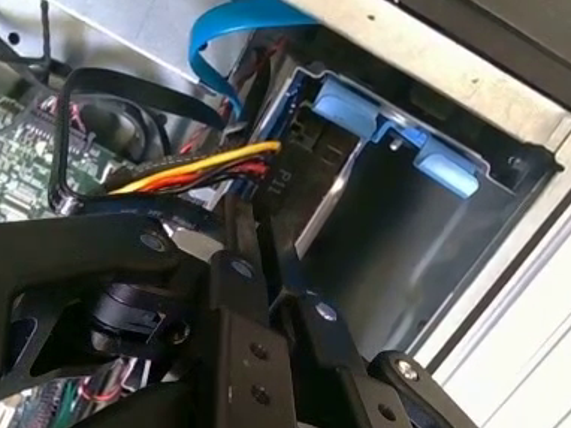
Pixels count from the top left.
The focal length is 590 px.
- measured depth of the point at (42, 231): 95 mm
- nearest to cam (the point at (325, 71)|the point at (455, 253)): the point at (325, 71)
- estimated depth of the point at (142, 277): 102 mm
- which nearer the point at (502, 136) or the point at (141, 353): the point at (141, 353)
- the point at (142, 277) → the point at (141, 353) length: 16 mm
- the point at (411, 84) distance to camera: 154 mm
